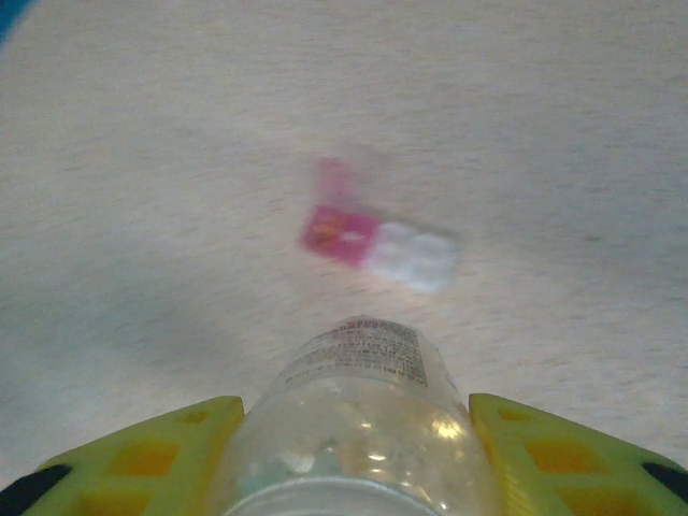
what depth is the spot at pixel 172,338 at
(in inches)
Around 14.1 in
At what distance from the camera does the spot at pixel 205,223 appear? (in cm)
Around 38.3 cm
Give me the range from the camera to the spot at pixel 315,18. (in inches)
Around 16.7 in
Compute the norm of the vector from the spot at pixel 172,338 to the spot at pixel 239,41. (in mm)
Around 310 mm
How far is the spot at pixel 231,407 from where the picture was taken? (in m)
Around 0.084 m
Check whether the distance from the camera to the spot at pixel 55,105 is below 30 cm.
Nope
